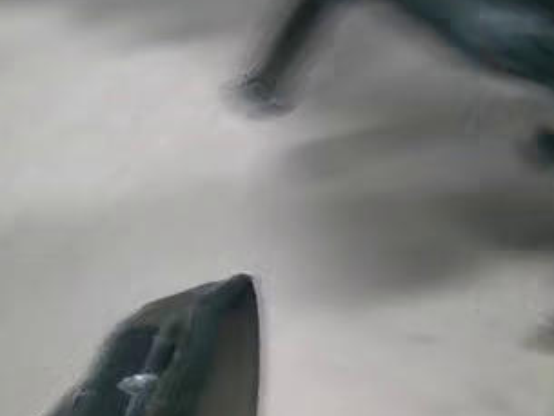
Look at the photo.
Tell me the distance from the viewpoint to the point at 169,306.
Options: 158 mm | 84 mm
84 mm
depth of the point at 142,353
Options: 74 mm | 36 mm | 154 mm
74 mm
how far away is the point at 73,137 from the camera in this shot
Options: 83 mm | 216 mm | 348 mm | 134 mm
216 mm
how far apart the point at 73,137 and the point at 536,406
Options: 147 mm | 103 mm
147 mm
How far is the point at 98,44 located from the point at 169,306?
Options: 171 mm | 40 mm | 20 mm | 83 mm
171 mm
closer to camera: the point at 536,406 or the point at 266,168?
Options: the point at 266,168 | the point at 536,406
the point at 536,406
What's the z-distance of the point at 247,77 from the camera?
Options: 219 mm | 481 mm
219 mm
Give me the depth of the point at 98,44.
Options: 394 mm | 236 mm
236 mm
